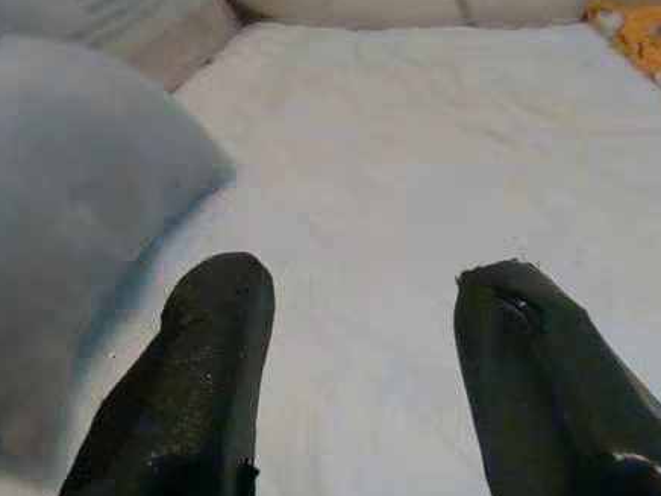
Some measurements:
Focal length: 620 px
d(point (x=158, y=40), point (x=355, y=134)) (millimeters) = 356
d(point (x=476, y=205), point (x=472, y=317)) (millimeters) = 545
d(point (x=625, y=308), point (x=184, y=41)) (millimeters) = 758
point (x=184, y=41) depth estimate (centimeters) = 96.3
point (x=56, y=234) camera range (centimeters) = 39.3
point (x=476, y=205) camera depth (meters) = 0.623
